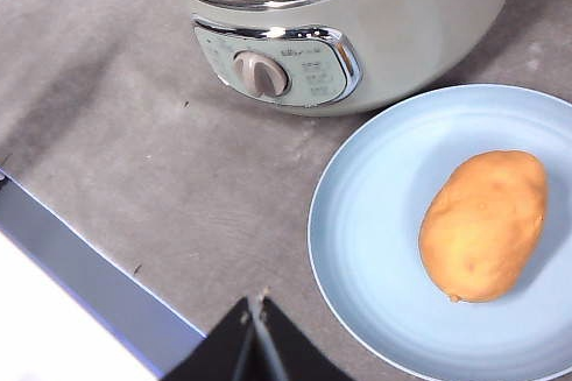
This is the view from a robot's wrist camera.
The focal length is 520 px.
If only the right half of the picture were blacked out, would the potato at (480, 233) be mostly blacked out too?
[A] yes
[B] no

[A]

Someone sharing the camera's viewpoint is told to glance toward the potato at (480, 233). With 12 o'clock straight ahead, should they glance nearer 9 o'clock or 3 o'clock?
[A] 9 o'clock
[B] 3 o'clock

[B]

